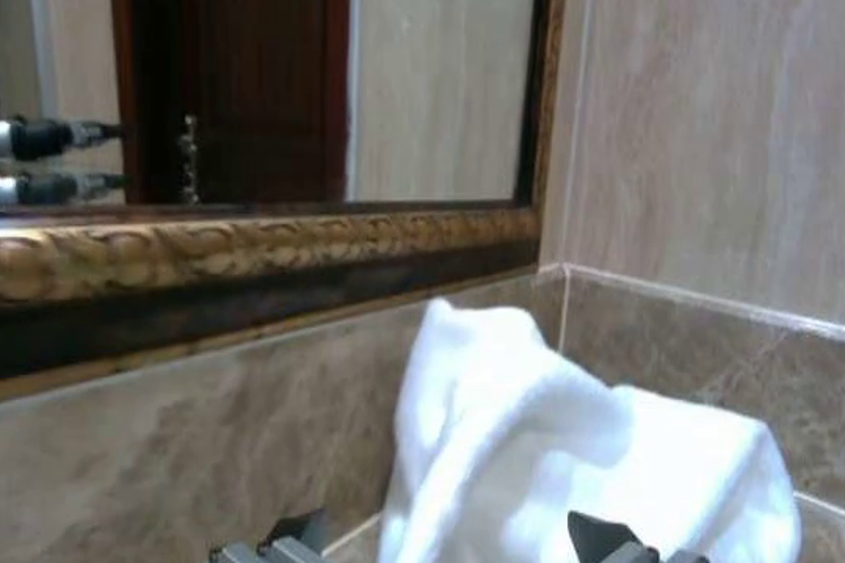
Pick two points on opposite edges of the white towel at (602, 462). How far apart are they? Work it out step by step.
True size ~ 28.0 cm
Opposite edges: (398, 437), (790, 485)
Apparent size = sqrt((790 - 398)**2 + (485 - 437)**2) = 395 px
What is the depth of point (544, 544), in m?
0.26
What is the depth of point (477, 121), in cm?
66.8
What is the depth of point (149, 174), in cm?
119.3
